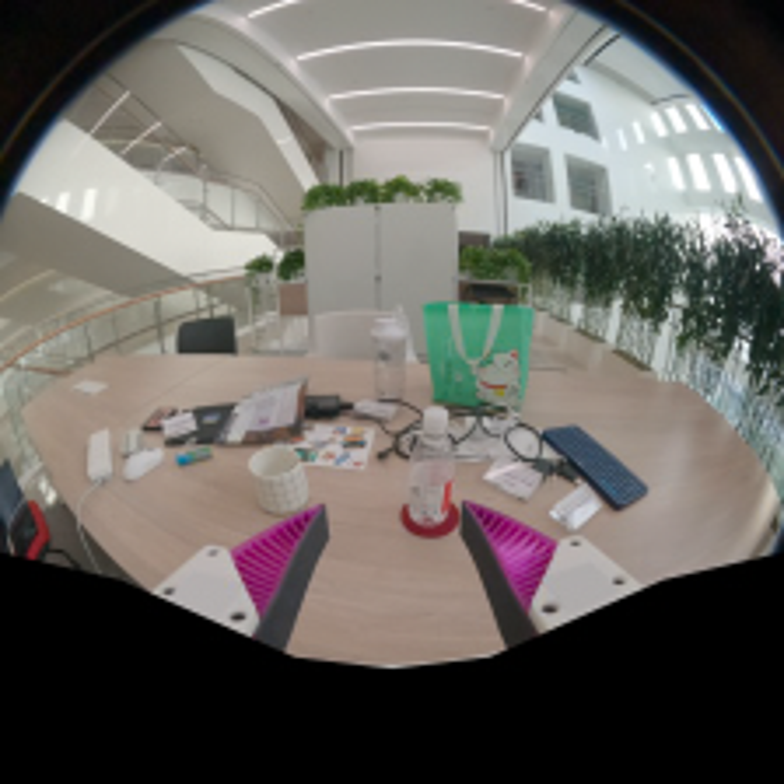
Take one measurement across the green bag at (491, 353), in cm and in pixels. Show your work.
Real span ≈ 23.5 cm
Opposite edges: (428, 353), (526, 353)
Span in the image = 526 - 428 = 98 px
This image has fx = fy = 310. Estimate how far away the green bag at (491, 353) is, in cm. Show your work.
Distance = focal length · real span / span in the image = 310 · 23.5 / 98 = 74.3 cm
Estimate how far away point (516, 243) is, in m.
4.583
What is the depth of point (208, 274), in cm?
356.5
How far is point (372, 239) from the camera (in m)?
2.665
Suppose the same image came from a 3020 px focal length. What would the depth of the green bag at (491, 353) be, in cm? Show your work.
Distance = focal length · real span / span in the image = 3020 · 23.5 / 98 = 724.2 cm
